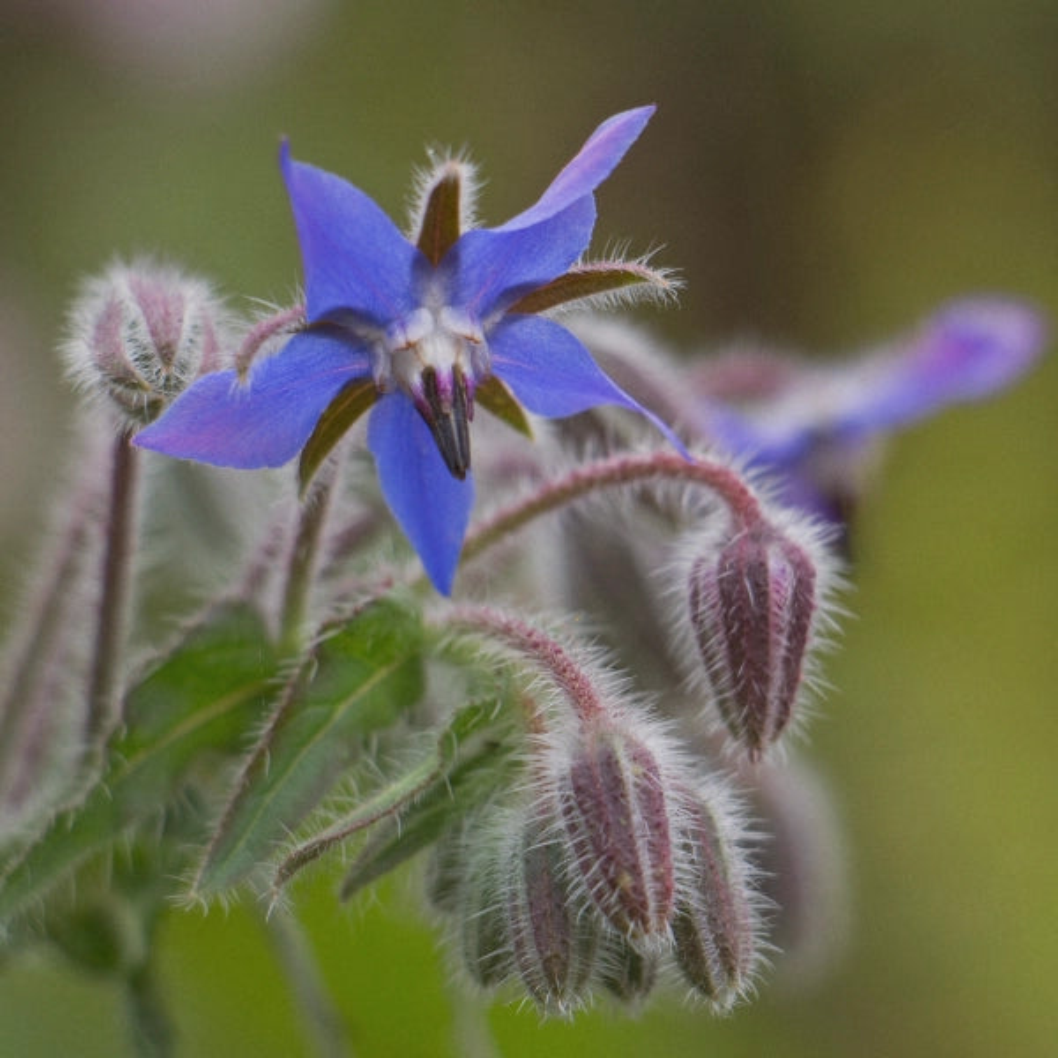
Estimate the camera's range to pixel x=489, y=304.
A. 212 mm
B. 332 mm
C. 136 mm

C

Using depth, how far is the pink-tinged flower bud located at x=753, y=630 from the blue star-shaped flower located at x=417, y=341?
A. 12 mm
B. 24 mm
C. 6 mm
D. 47 mm

B

330 mm: is the green leaf located at x=314, y=737 farther than that from the camera?
A. Yes
B. No

B

For this photo, is the blue star-shaped flower located at x=417, y=341 or pixel x=607, y=582 closer to the camera?
A. pixel x=607, y=582
B. the blue star-shaped flower located at x=417, y=341

B

i need the depth for the black stamen cone
A. 209 mm
B. 133 mm
C. 329 mm

B

What distance separates the cluster of buds from the camera?
A. 210 mm
B. 335 mm
C. 131 mm

C

What depth does the camera see the flower stalk located at x=115, y=595 at?
A. 149 mm
B. 89 mm
C. 249 mm

A

camera to the pink-tinged flower bud located at x=753, y=630 distance pls
A. 277 mm
B. 1074 mm
C. 546 mm
D. 141 mm

D

